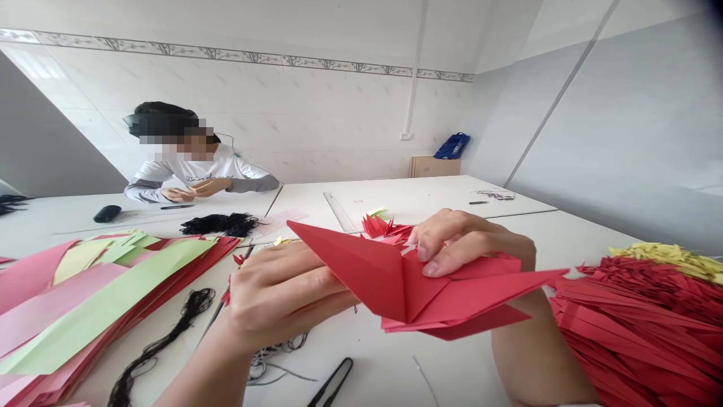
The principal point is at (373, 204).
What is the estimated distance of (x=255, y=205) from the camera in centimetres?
77.6

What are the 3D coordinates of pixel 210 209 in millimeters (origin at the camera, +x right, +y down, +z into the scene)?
(-678, 29, 744)

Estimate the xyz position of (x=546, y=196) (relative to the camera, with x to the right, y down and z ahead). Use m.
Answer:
(1.323, -0.072, 1.361)

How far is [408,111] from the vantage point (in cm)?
179.4

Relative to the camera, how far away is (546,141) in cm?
123.3

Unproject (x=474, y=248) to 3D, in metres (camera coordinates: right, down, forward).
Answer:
(0.061, 0.036, 0.108)

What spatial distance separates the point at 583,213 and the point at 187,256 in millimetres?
1965

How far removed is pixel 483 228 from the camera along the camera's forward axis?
129mm

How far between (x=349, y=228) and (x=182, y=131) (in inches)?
32.71

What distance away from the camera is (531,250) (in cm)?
12.5

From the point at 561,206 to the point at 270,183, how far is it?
76.32 inches

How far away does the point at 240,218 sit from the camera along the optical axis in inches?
23.85

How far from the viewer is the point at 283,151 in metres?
1.862

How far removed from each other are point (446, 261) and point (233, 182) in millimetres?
927

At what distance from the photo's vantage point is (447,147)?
2.117 metres

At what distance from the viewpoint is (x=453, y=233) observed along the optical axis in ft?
0.405

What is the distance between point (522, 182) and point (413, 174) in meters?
1.090
